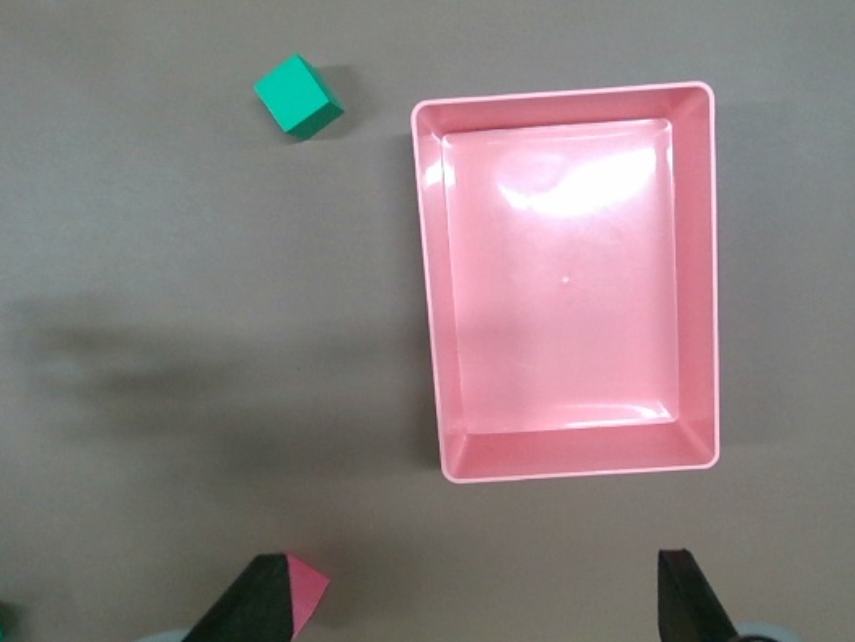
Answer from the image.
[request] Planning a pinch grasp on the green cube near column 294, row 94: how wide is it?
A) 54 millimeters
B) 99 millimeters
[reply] A)
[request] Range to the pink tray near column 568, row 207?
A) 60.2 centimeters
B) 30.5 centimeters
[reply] A)
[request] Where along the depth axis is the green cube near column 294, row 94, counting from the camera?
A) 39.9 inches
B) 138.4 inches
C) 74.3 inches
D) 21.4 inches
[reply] D)
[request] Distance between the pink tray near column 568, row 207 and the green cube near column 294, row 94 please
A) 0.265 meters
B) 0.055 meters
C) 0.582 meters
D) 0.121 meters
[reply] A)
